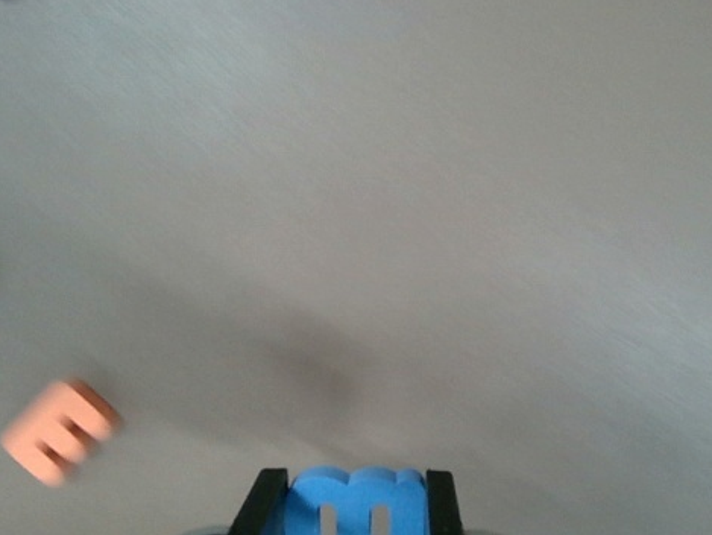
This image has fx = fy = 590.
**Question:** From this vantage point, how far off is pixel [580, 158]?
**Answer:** Approximately 0.190 metres.

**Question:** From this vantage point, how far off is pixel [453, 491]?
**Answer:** Approximately 0.144 metres.

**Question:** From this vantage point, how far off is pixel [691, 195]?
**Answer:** Approximately 0.190 metres.

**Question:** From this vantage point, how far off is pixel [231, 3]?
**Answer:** Approximately 0.189 metres.

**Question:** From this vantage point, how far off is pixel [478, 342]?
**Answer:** Approximately 0.196 metres.

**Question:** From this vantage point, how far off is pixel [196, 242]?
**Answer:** Approximately 0.196 metres.

